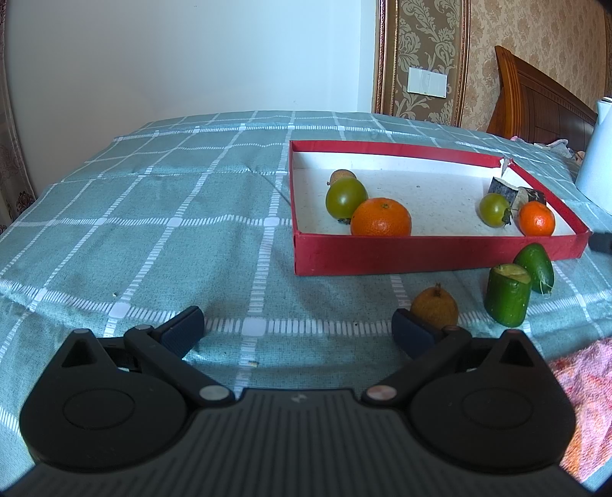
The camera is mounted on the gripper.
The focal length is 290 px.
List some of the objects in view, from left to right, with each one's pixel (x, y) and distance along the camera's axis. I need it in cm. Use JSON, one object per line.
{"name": "brown round fruit", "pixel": [337, 174], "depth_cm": 26.1}
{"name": "green tomato", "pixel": [343, 197], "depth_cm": 21.9}
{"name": "white wall switch", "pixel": [420, 81], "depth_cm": 78.7}
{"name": "brown round fruit", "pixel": [434, 305], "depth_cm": 13.6}
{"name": "red white box", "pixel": [441, 189], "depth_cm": 29.4}
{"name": "green tomato", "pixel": [494, 210], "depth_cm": 22.3}
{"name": "green cucumber piece", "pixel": [507, 298], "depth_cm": 13.8}

